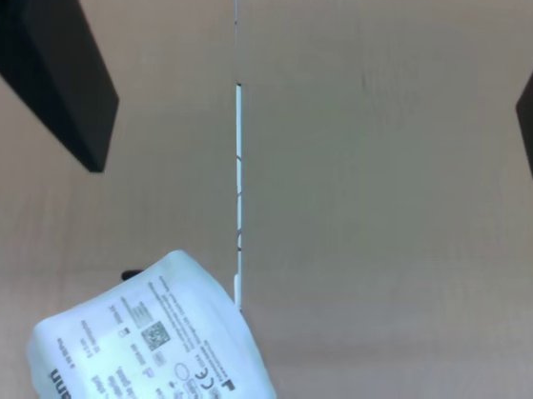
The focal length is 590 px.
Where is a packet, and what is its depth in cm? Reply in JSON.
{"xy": [152, 341], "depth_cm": 22.3}
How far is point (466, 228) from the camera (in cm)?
30.7
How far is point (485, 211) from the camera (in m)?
0.314
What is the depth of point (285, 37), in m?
0.338
